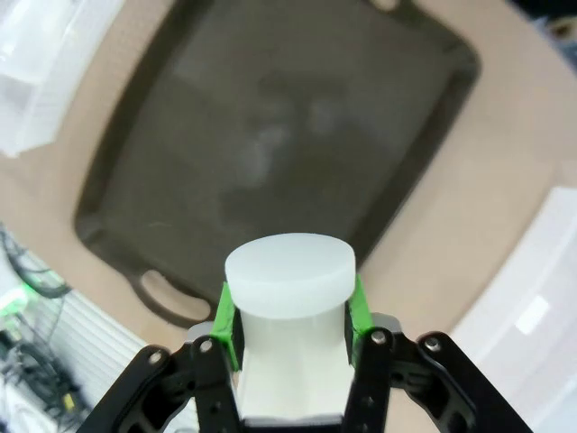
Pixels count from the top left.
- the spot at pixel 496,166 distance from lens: 293 millimetres.
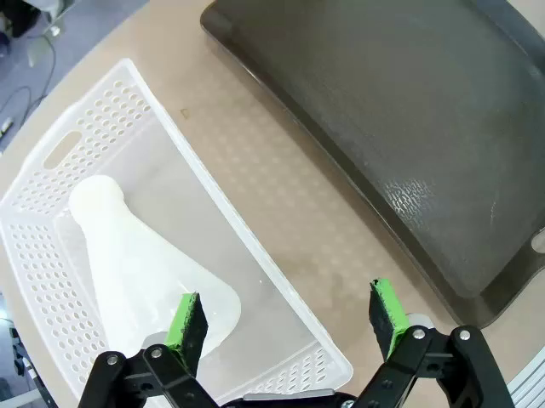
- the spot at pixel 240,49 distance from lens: 267 millimetres.
